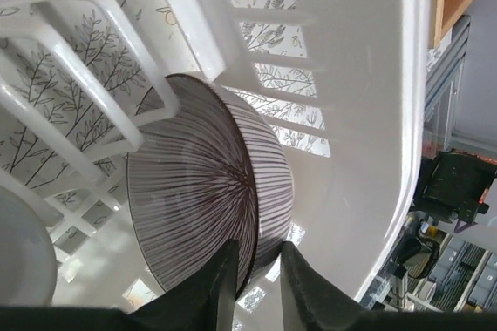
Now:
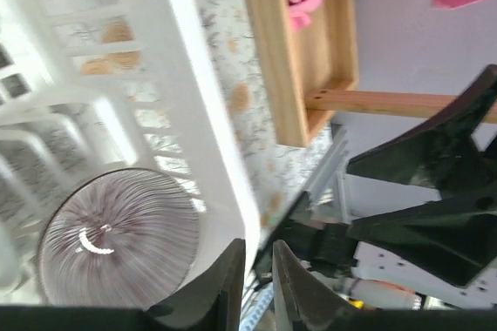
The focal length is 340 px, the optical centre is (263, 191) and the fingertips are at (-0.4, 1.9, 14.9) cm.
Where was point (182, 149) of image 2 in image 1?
[308, 51]
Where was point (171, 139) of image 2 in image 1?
[292, 31]
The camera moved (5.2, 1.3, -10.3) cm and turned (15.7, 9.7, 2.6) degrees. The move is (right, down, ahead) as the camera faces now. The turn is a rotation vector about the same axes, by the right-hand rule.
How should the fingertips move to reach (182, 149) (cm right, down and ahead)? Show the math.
Match in image 1: (308, 51)
Lens distortion: small
Without the rotation = (308, 51) rotated by (-15.7, -9.7, -2.6) degrees = (245, 151)
Parallax in x = 245 - 182 = 63 px
Pixels from centre = 245 - 263 = -18 px
Depth = (focal length × move right - pixels from centre × move ahead) / parallax = (340 × 5.2 - (-18) × (-10.3)) / 63 = (1768 - 185.4) / 63 = 1582.6 / 63 = 25.1 cm
Right of the camera = (x - centre x) × depth / focal length = (182 - 263) × 25.1 / 340 = -6.0 cm
Down from the camera = (y - centre y) × depth / focal length = (149 - 191) × 25.1 / 340 = -3.1 cm
From the fingertips = (right, down, depth) - fingertips = (-6.0, -3.1, 25.1) - (-0.4, 1.9, 14.9) = (-5.6, -5.0, 10.2) cm
If I closed now, would that point be between the fingertips? no
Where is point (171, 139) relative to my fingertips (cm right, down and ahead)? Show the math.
Match in image 1: (292, 31)
Lens distortion: small
Without the rotation = (292, 31) rotated by (-15.7, -9.7, -2.6) degrees = (229, 134)
Parallax in x = 229 - 171 = 58 px
Pixels from centre = 229 - 263 = -34 px
Depth = (focal length × move right - pixels from centre × move ahead) / parallax = (340 × 5.2 - (-34) × (-10.3)) / 58 = (1768 - 350.2) / 58 = 1417.8 / 58 = 24.4 cm
Right of the camera = (x - centre x) × depth / focal length = (171 - 263) × 24.4 / 340 = -6.6 cm
Down from the camera = (y - centre y) × depth / focal length = (139 - 191) × 24.4 / 340 = -3.7 cm
From the fingertips = (right, down, depth) - fingertips = (-6.6, -3.7, 24.4) - (-0.4, 1.9, 14.9) = (-6.2, -5.6, 9.5) cm
If I closed now, would that point be between the fingertips? no
